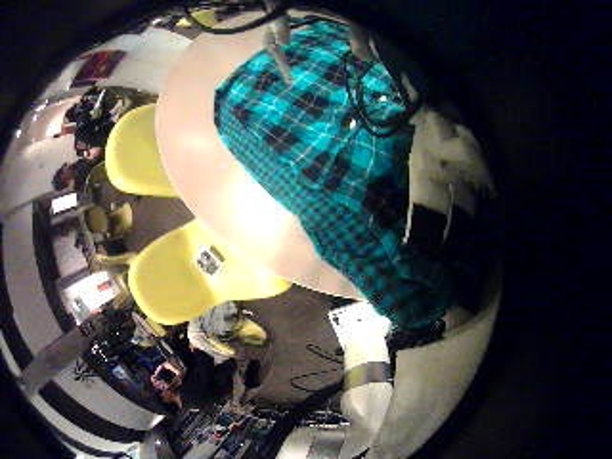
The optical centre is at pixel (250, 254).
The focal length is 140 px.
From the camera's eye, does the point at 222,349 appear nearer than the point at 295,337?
Yes

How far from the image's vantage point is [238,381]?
859 millimetres

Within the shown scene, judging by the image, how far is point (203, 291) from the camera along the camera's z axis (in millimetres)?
796

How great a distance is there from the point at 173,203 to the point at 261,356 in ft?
6.355

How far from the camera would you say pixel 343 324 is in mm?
269

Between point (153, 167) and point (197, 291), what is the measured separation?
644 mm

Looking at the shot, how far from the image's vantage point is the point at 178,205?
1.437 metres

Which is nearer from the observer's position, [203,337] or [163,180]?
[163,180]

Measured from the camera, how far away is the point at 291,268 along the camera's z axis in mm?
238

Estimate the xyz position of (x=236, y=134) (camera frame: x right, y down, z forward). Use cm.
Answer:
(-1.9, -18.2, 17.7)

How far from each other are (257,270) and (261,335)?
44.41 inches

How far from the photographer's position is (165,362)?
120.1 centimetres

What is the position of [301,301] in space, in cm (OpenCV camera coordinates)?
(44.6, 40.0, 114.9)

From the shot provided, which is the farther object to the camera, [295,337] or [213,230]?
[295,337]

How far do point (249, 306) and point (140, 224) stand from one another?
82.88 inches

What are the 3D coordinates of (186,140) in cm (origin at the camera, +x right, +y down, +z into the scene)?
(-13.2, -24.2, 23.6)

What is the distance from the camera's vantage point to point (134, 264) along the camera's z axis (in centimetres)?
55.7

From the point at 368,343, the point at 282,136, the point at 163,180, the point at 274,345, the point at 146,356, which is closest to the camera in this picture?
the point at 282,136

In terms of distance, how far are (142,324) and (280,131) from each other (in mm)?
1736

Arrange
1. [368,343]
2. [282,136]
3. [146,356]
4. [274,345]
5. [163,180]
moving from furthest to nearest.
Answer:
1. [274,345]
2. [146,356]
3. [163,180]
4. [368,343]
5. [282,136]

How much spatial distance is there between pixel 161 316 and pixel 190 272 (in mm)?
292

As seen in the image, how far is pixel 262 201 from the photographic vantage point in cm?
22.0

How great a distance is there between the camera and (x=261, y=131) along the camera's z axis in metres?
0.158
